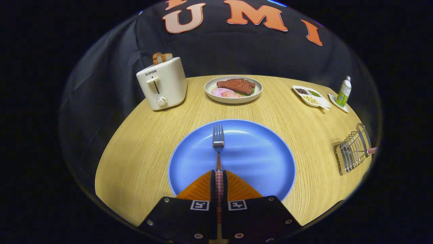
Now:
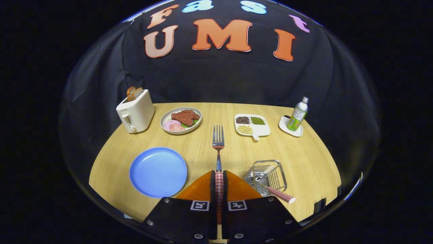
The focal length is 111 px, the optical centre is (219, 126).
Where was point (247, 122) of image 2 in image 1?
[307, 93]
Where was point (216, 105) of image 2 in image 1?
[263, 78]
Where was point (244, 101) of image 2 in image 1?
[286, 77]
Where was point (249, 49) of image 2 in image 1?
[286, 29]
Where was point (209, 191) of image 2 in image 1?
on the gripper
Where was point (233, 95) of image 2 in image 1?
[275, 70]
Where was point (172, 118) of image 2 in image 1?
[219, 86]
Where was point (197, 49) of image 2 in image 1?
[233, 23]
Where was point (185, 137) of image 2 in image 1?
[249, 107]
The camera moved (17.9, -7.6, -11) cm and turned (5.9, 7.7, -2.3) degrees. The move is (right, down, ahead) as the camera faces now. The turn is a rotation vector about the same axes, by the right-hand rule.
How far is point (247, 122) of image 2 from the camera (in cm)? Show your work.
Match in image 1: (307, 93)
Lens distortion: too large to triangulate
Estimated depth ≈ 47.8 cm
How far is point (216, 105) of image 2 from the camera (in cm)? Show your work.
Match in image 1: (263, 78)
Lens distortion: too large to triangulate
Estimated depth ≈ 63.7 cm
